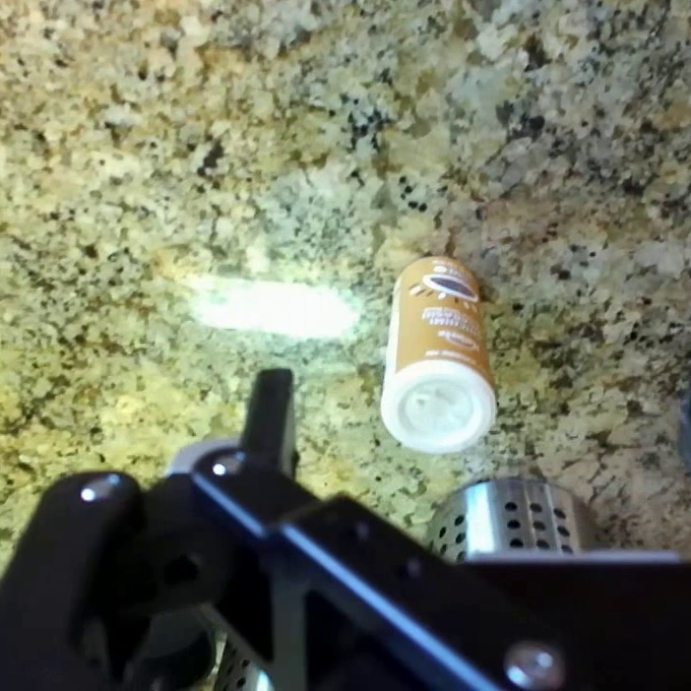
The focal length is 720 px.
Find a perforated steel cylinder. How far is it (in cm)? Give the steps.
Pixel: (521, 511)
Endpoints: (432, 523), (584, 512)
Size in the image = sqrt((584 - 432)^2 + (523 - 512)^2) = 152 px
True size: about 10.1 cm
Distance from the camera = focal length * true size / size in the image = 720 * 10.1 / 152 = 47.8 cm
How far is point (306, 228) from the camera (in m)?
0.40
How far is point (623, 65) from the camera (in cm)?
34.4
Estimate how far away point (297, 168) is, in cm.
38.4
